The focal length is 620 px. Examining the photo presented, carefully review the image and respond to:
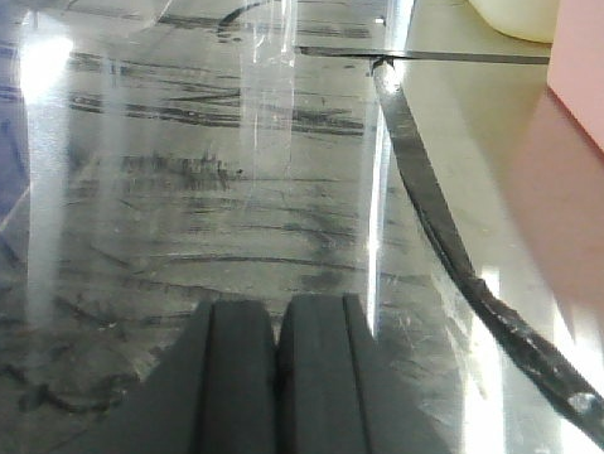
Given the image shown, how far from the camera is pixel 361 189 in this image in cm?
28.0

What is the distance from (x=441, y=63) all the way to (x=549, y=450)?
1.002 feet

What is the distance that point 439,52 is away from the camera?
445 millimetres

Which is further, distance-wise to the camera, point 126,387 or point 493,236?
point 493,236

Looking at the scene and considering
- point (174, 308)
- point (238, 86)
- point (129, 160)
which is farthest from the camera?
point (238, 86)

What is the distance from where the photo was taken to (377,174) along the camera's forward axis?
29.2 cm

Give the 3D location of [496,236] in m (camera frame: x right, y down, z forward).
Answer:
(0.078, 0.004, 0.256)

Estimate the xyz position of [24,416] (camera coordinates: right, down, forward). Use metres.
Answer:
(-0.075, 0.051, 0.171)

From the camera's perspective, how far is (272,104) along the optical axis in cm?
35.4

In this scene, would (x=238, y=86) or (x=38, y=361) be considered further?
(x=238, y=86)

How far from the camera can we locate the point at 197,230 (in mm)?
247

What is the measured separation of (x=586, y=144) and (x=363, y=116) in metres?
0.116

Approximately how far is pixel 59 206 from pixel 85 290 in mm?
57

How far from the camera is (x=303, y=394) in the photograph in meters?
0.081

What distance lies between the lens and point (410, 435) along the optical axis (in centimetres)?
7.5

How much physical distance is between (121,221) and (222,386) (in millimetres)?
177

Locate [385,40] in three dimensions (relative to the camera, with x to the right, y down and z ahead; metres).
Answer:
(0.063, -0.140, 0.462)

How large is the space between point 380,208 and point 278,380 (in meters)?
0.186

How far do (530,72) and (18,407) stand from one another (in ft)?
1.203

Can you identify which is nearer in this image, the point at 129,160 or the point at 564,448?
the point at 564,448

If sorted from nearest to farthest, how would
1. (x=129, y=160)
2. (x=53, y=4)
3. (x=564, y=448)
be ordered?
1. (x=564, y=448)
2. (x=129, y=160)
3. (x=53, y=4)

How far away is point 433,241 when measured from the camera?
25.0cm

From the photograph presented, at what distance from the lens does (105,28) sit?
0.448 m
